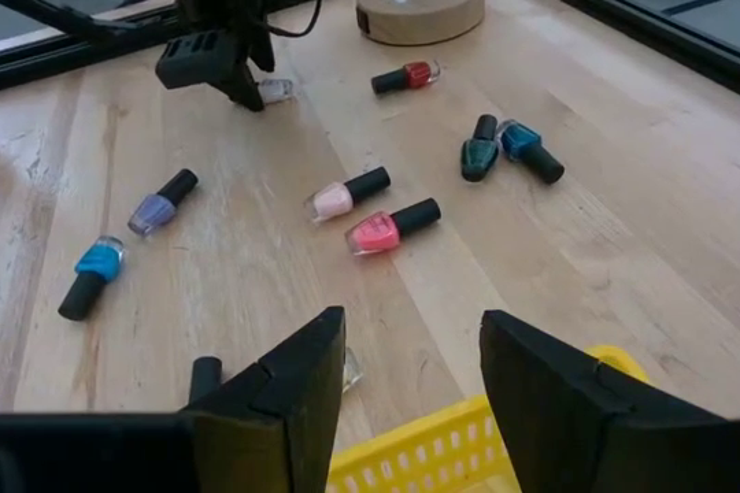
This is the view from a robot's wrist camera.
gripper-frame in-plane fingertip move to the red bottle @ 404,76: 0.023 meters to the right / 0.061 meters up
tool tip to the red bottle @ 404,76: 0.337 meters
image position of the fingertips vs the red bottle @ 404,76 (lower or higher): lower
